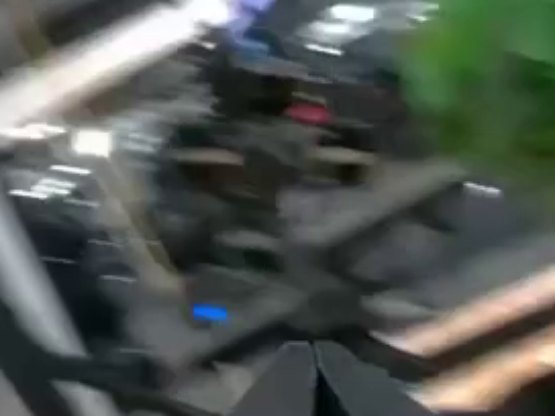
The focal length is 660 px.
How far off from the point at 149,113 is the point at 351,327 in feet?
10.77

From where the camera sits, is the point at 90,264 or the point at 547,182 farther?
the point at 90,264

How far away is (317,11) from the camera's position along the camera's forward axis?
152.11 inches

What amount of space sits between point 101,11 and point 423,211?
2.98 meters

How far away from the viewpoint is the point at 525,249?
372.2 centimetres

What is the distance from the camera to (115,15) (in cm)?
383.3

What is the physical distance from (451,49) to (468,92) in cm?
2.2

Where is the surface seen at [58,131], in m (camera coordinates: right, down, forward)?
(-1.294, -0.447, 3.890)

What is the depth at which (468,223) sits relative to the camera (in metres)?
3.79

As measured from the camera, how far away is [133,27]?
3.84 meters

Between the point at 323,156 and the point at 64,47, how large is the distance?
3582 millimetres

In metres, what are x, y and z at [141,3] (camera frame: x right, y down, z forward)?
(-0.775, -1.160, 3.823)

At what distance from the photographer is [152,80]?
3.88 meters

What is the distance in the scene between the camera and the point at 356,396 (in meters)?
0.08

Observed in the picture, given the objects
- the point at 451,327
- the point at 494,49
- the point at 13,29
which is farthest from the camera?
the point at 13,29

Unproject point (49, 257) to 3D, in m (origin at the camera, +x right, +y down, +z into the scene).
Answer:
(-1.382, 0.305, 3.953)

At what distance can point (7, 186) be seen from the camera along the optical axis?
3919 mm

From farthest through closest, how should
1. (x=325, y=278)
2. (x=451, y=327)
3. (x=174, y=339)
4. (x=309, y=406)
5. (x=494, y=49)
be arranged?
(x=174, y=339) > (x=451, y=327) > (x=325, y=278) > (x=494, y=49) > (x=309, y=406)

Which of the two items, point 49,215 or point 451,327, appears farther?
point 49,215

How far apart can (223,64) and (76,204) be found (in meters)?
3.49

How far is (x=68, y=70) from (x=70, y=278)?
122.7cm

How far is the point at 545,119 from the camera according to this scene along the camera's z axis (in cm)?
31.5

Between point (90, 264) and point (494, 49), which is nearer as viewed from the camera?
point (494, 49)
